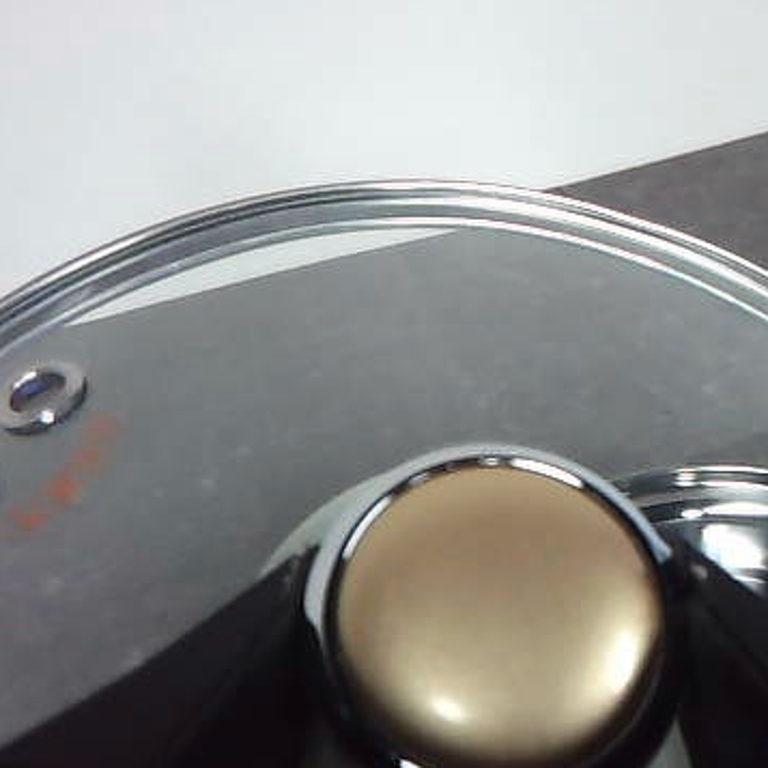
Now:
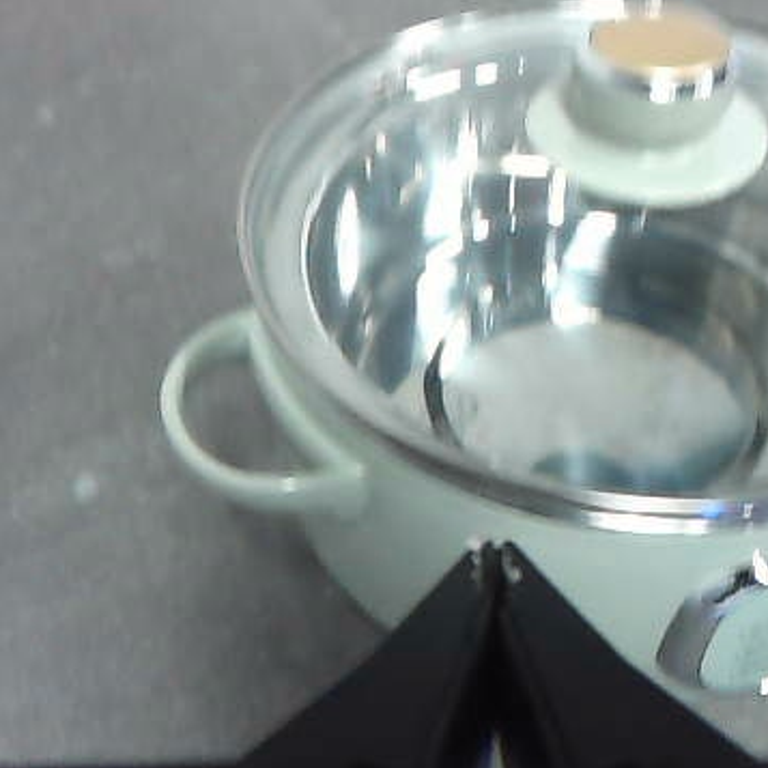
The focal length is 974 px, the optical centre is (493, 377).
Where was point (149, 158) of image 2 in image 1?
hidden
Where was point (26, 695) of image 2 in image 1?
out of view
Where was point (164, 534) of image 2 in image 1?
out of view
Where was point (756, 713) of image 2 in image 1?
out of view
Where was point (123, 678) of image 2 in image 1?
out of view
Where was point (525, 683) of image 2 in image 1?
on the gripper
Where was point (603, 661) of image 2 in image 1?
on the gripper
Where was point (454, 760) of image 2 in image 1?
on the gripper
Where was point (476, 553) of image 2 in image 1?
on the gripper
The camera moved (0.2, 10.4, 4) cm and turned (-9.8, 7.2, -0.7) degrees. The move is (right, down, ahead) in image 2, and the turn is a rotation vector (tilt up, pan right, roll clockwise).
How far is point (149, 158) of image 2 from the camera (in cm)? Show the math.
Match in image 1: hidden, so can't triangulate
Depth: about 53.2 cm
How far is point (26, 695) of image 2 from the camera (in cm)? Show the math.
Match in image 1: out of view, so can't triangulate
Depth: about 34.9 cm
